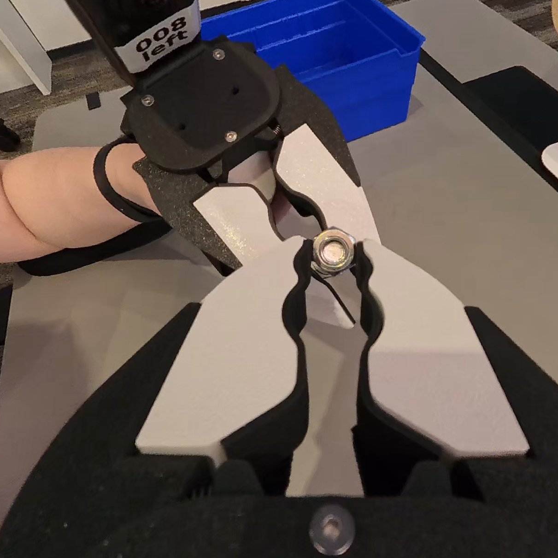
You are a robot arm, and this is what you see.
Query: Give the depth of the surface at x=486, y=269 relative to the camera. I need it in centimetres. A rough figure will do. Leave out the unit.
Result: 32
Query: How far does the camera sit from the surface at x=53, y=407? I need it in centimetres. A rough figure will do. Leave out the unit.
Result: 36
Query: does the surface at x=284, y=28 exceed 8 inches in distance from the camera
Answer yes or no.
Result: yes
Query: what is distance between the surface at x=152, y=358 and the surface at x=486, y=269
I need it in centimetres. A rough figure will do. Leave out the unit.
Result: 33
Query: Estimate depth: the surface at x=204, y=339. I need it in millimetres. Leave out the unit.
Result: 87
